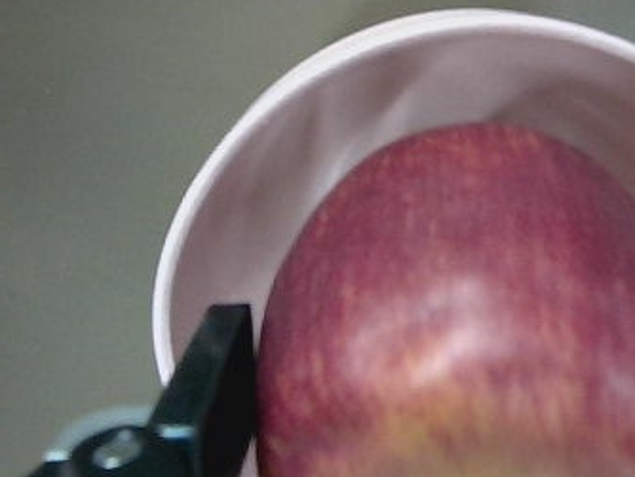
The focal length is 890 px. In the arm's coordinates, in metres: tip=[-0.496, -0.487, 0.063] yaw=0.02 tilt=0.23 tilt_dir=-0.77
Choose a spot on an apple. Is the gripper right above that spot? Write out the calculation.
Apple: at (493, 337)
Where the gripper would land: (486, 339)
Error right in the picture ~ -0.006 m
Error up in the picture ~ 0.021 m
Picture right, in the arm's axes = (cos(yaw), sin(yaw)) = (cos(0.02), sin(0.02)) = (1.000, 0.020)
Picture up, in the arm's axes = (-sin(yaw), cos(yaw)) = (-0.020, 1.000)
Move = error right * picture right + error up * picture up = -0.006 * (1.000, 0.020) + 0.021 * (-0.020, 1.000) = (-0.006, 0.021) m
New position = tip + move = (-0.496, -0.487) + (-0.006, 0.021) = (-0.502, -0.466) m
Length of the move = sqrt((-0.006)**2 + 0.021**2) = 0.022 m
Lined up (within 0.02 m)? 0.022 >= 0.02, so no
